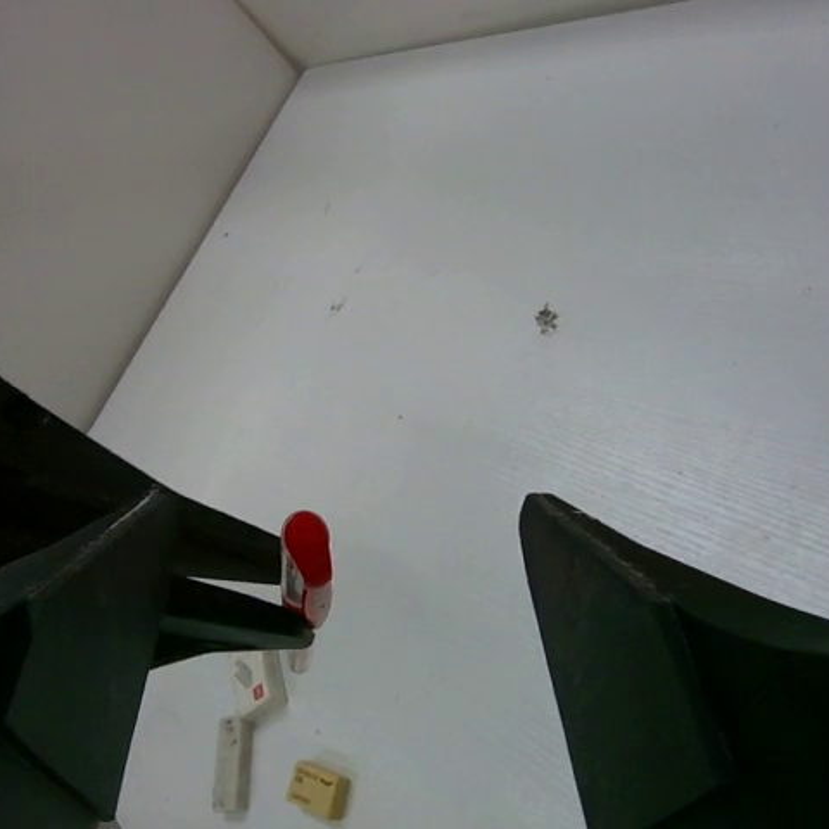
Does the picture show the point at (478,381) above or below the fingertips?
above
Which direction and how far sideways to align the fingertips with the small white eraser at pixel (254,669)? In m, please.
left 0.060
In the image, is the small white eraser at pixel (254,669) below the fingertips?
yes
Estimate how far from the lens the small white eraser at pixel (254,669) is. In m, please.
0.438
